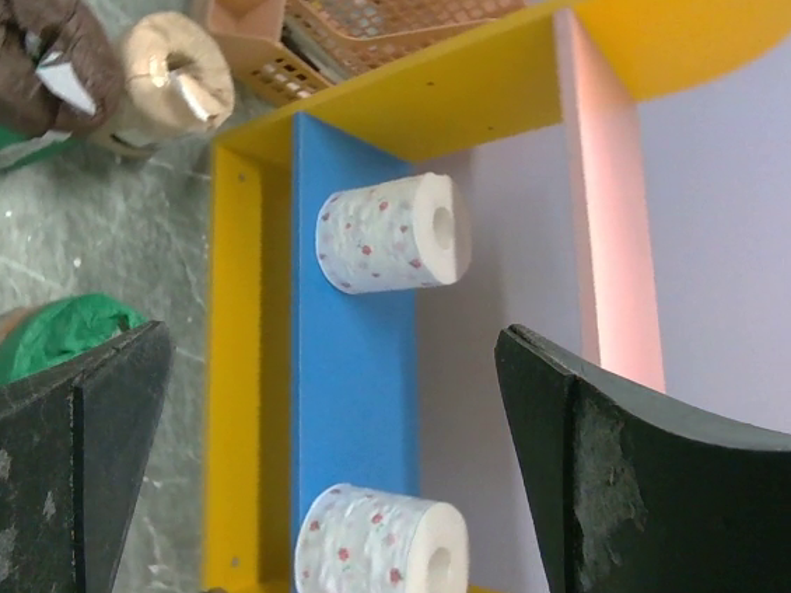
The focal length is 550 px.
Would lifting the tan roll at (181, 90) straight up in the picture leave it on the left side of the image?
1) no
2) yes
2)
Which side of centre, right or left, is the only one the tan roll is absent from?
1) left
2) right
2)
